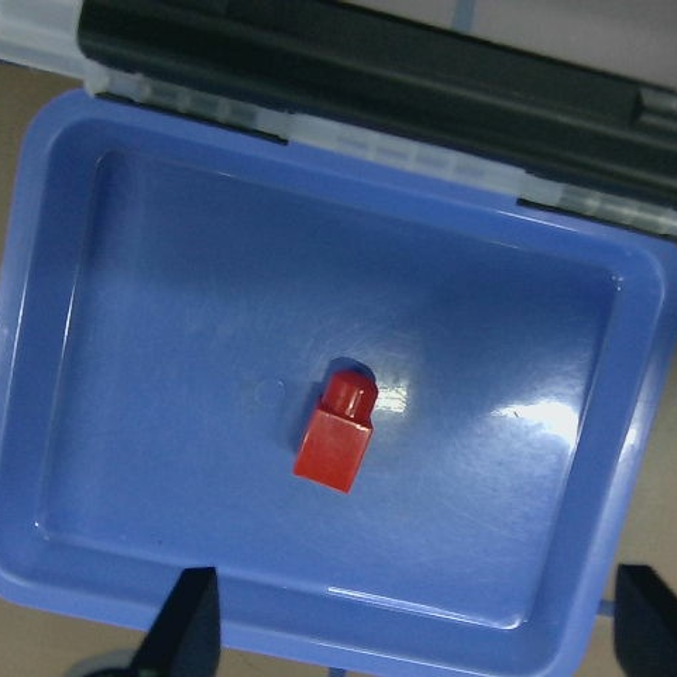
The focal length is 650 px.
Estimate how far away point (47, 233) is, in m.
0.324
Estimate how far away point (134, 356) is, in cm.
35.3
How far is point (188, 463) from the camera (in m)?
0.363
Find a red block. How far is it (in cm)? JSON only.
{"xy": [339, 433], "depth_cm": 33.4}
